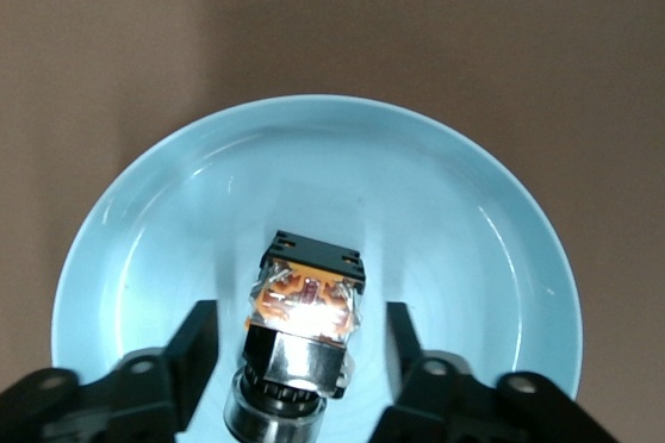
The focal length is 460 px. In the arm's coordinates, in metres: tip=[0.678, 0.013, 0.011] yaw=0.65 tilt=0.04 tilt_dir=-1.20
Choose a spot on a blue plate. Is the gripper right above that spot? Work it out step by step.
Blue plate: at (368, 176)
Spot straight below the gripper: (300, 339)
Gap right in the picture ≈ 0.025 m
Gap up in the picture ≈ 0.058 m
Picture right, in the arm's axes = (cos(yaw), sin(yaw)) = (cos(0.65), sin(0.65)) = (0.796, 0.605)
Picture up, in the arm's axes = (-sin(yaw), cos(yaw)) = (-0.605, 0.796)
Move = gap right × picture right + gap up × picture up = 0.025 × (0.796, 0.605) + 0.058 × (-0.605, 0.796) = (-0.015, 0.061) m
Target = tip + move = (0.678, 0.013) + (-0.015, 0.061) = (0.663, 0.074) m
Length of the move = √((-0.015)² + 0.061²) = 0.063 m
Lined up (within 0.02 m)? 0.063 ≥ 0.02, so no
